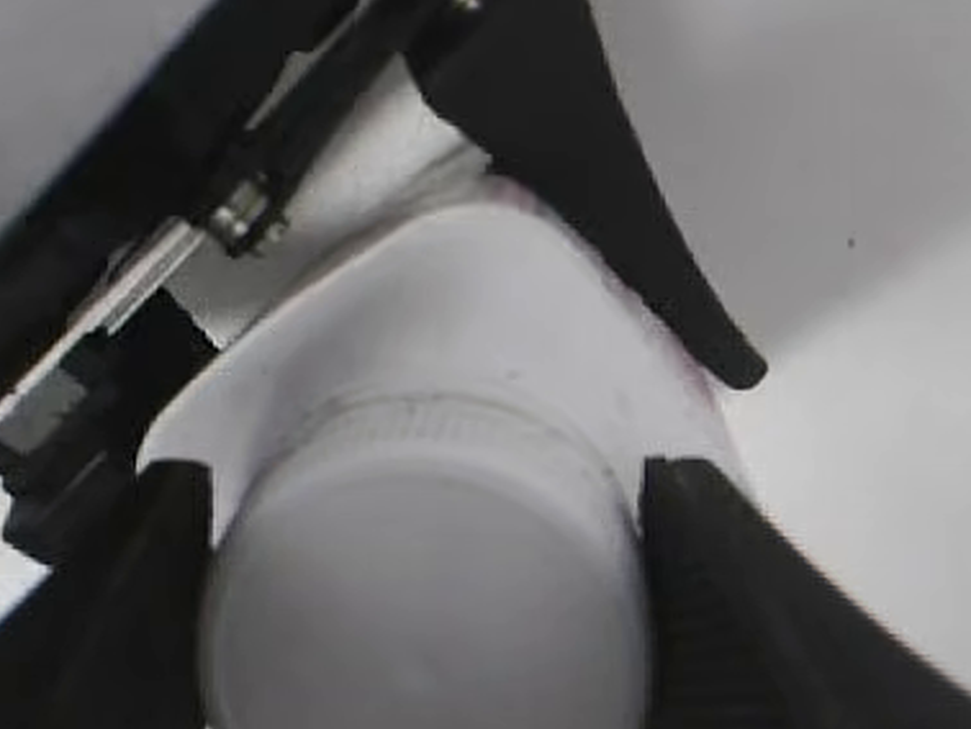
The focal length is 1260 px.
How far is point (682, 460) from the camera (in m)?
0.116
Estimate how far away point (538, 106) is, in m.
0.151
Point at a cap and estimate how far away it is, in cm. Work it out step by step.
Location: (422, 671)
Edges: (201, 631), (643, 631)
Apparent size = 643 - 201 = 442 px
True size ≈ 3.7 cm
Depth = focal length · true size / apparent size = 1260 · 3.7 / 442 = 10.5 cm
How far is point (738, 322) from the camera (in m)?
0.227
